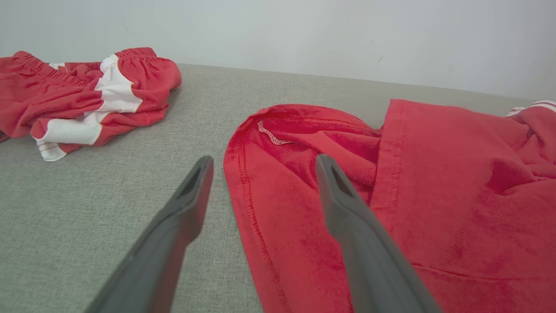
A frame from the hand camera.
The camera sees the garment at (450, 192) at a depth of 19.3 centimetres.
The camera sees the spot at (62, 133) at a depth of 20.1 centimetres.
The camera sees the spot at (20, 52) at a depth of 27.8 centimetres.
